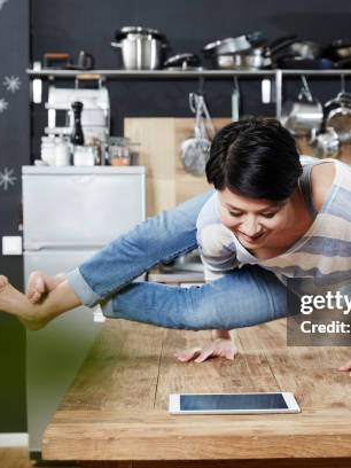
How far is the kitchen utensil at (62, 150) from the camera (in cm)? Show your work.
Opposite edges: (63, 138), (62, 166)
Real span ≈ 13.1 cm
Span in the image = √((63 − 62)² + (166 − 138)²) = 28 px
Focal length ≈ 760 px
Distance = focal length × real span / span in the image = 760 × 13.1 / 28 = 355.6 cm
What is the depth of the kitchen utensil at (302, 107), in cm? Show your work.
Opposite edges: (302, 76), (302, 134)
Real span ≈ 28.9 cm
Span in the image = 134 − 76 = 58 px
Distance = focal length × real span / span in the image = 760 × 28.9 / 58 = 378.7 cm
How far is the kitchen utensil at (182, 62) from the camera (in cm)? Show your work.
Opposite edges: (163, 62), (200, 62)
Real span ≈ 17.8 cm
Span in the image = 200 − 163 = 37 px
Distance = focal length × real span / span in the image = 760 × 17.8 / 37 = 365.6 cm
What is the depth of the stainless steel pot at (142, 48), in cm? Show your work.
Opposite edges: (110, 44), (167, 44)
Real span ≈ 27.0 cm
Span in the image = 167 − 110 = 57 px
Distance = focal length × real span / span in the image = 760 × 27.0 / 57 = 360.0 cm
